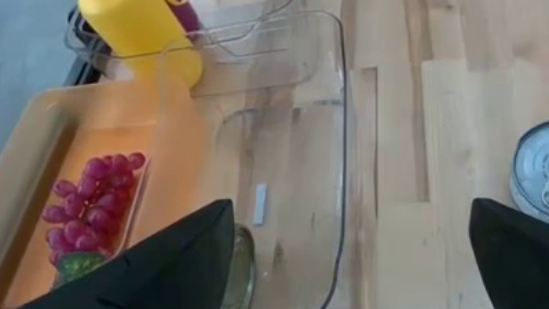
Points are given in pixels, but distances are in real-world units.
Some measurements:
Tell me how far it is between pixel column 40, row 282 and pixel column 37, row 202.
Close to 90 mm.
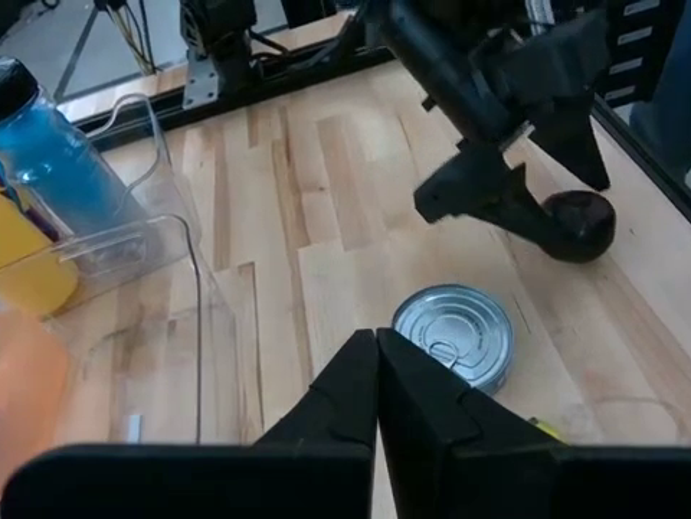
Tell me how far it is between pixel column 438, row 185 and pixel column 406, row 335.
Close to 108 mm.
